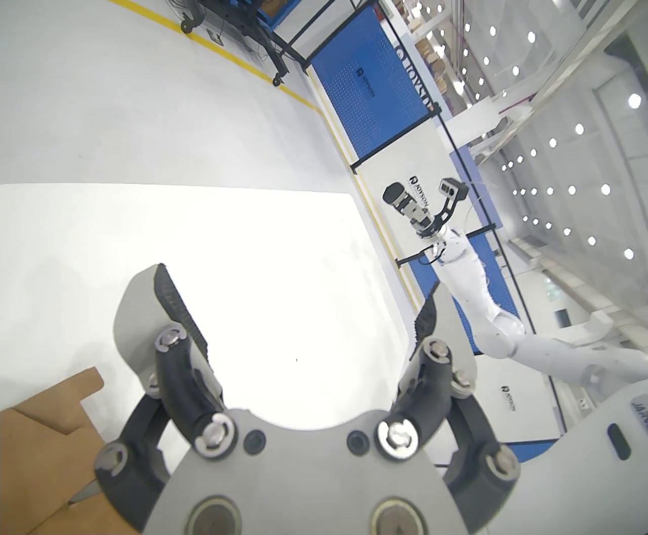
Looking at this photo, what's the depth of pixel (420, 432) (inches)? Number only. 2.4
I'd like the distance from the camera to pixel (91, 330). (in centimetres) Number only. 19.2
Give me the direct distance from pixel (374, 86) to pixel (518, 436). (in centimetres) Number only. 470.3
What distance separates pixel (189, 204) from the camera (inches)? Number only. 12.6
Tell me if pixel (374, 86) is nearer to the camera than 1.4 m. Nope.
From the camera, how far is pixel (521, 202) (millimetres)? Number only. 5208
